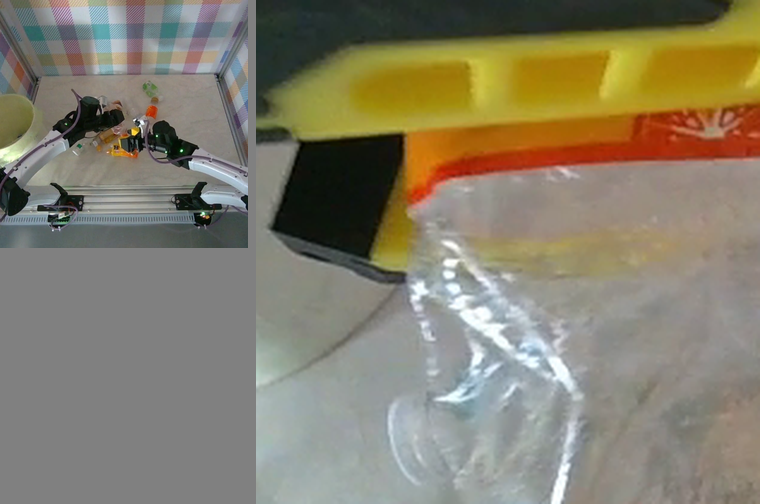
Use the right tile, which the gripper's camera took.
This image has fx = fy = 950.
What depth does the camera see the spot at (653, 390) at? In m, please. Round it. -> 0.09 m
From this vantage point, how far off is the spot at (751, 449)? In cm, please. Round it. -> 9 cm
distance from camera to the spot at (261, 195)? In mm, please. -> 443 mm
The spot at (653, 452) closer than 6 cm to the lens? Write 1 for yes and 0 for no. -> 0
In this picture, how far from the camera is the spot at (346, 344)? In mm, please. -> 505 mm
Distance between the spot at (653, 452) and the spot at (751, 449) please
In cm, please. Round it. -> 1 cm
